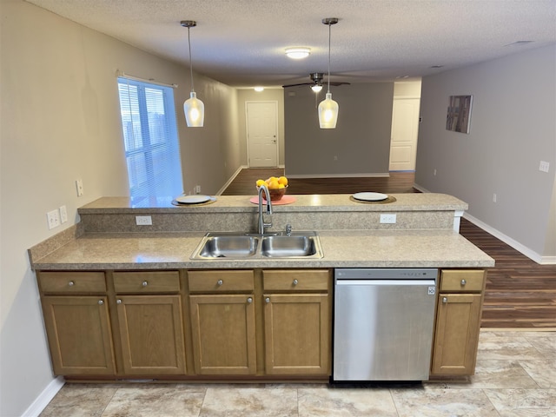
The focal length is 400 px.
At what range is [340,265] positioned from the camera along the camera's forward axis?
7.17 feet

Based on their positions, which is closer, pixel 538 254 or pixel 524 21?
pixel 524 21

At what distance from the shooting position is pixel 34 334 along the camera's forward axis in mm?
2225

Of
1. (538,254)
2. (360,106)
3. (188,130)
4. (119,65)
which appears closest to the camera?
(119,65)

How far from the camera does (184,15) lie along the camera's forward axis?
2426mm

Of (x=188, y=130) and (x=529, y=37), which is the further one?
(x=188, y=130)

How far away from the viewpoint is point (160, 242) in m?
2.54

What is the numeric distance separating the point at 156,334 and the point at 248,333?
0.55m

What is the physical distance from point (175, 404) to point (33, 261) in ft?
3.74

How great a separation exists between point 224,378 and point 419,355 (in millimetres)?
1179

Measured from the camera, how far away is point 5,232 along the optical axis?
1.98 metres

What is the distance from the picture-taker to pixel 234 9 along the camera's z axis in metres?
2.32

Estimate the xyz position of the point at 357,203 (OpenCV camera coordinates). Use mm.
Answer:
(547, -33, 2721)

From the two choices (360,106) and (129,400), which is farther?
(360,106)

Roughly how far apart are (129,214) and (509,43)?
369 cm

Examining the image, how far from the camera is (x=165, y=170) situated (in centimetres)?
457

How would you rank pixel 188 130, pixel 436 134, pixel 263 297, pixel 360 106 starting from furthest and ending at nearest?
pixel 360 106 > pixel 436 134 > pixel 188 130 > pixel 263 297

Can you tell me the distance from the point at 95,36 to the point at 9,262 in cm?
174

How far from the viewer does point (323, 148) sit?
9.52 m

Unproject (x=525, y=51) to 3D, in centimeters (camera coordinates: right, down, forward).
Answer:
(267, -169, 426)

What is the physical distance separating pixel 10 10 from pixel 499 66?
16.4ft

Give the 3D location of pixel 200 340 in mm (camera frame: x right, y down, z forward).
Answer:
(-461, 780, 2342)

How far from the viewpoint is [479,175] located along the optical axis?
541cm
